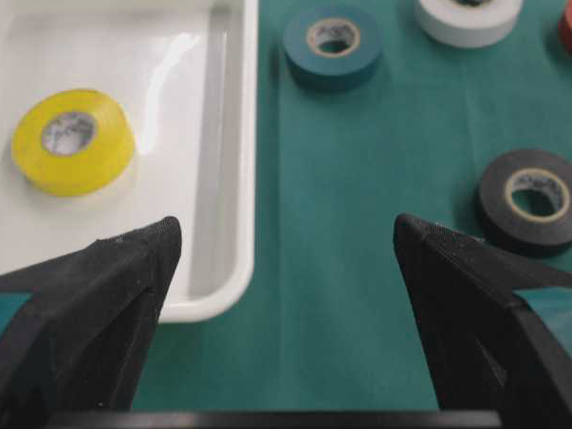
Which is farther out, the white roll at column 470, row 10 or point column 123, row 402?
The white roll at column 470, row 10
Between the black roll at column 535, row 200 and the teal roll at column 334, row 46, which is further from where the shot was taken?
The teal roll
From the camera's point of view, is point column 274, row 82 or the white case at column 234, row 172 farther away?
Point column 274, row 82
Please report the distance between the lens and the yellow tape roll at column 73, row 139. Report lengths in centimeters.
40.8 cm
